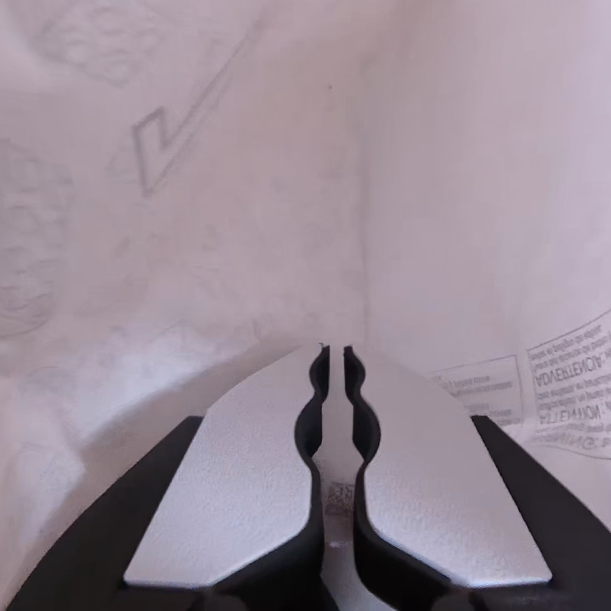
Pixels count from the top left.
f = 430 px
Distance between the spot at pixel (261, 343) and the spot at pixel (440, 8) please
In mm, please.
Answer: I get 116 mm.
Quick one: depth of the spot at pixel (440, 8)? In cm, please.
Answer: 13.6 cm.
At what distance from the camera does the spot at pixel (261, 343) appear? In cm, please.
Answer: Around 16.4 cm.
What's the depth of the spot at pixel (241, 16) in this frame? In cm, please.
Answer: Estimated at 18.4 cm.
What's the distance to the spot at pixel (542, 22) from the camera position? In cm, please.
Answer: It's roughly 9.7 cm from the lens.
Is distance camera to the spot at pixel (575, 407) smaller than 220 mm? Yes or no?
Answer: yes
